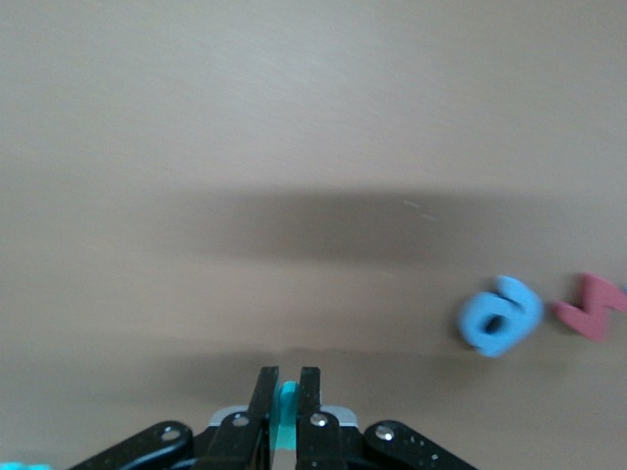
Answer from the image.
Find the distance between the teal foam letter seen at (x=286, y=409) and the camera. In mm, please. 146 mm.
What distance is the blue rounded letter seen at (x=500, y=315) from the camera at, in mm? 171 mm.
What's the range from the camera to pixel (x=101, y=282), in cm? 18.0 cm.
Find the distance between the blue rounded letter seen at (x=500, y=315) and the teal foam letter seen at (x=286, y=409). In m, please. 0.099 m.
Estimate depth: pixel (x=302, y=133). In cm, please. 16.3 cm.
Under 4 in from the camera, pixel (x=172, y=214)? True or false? False.
